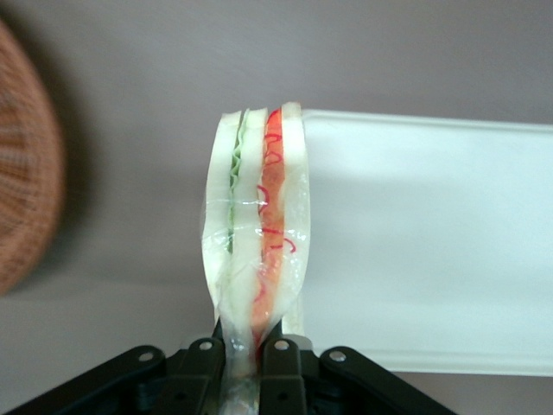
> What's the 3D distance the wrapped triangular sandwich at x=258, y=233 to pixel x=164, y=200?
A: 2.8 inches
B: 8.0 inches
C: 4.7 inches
B: 8.0 inches
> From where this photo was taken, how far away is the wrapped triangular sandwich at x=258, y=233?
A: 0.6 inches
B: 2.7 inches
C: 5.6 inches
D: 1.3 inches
C: 5.6 inches
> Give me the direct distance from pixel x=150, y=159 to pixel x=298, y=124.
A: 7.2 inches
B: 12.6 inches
A: 7.2 inches
